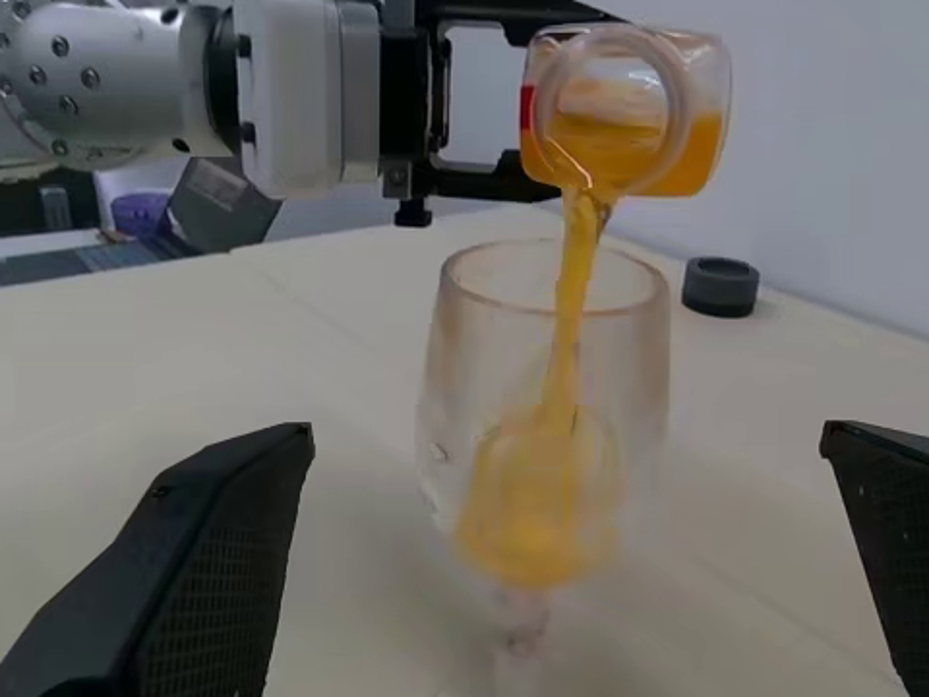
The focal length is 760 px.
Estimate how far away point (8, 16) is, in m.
0.238
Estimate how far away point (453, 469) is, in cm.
21.0
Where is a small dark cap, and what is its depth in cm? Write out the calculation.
Position in the image: (719, 281)
Edge pixels: (684, 282), (757, 292)
Apparent size = √((757 − 684)² + (292 − 282)²) = 74 px
Real size ≈ 6.2 cm
Depth = focal length × real size ÷ apparent size = 760 × 6.2 ÷ 74 = 63.7 cm
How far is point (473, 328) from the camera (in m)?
0.194
